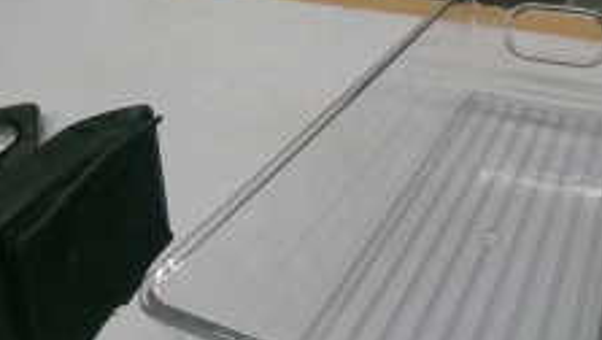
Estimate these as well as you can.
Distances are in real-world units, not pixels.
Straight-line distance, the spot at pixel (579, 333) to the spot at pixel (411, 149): 10.9 centimeters.
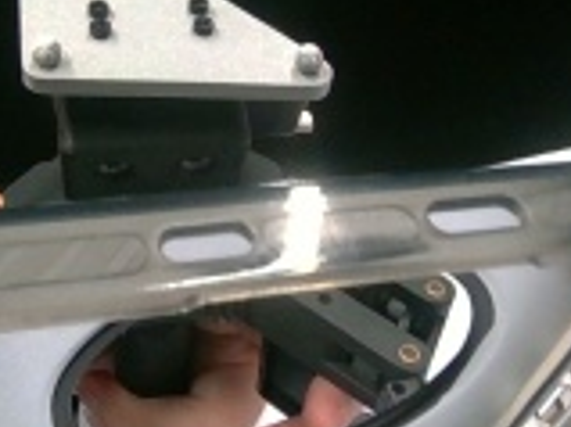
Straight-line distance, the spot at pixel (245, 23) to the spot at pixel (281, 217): 8.7 centimeters.
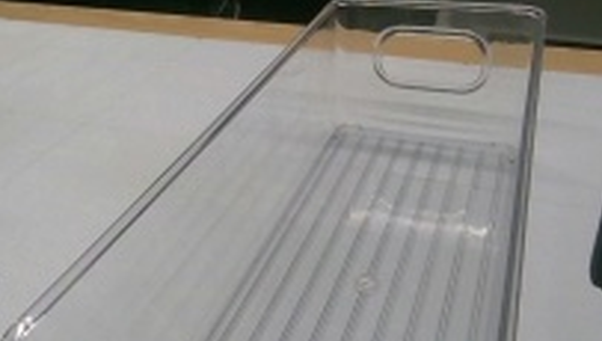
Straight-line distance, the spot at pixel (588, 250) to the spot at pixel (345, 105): 14.2 centimeters.
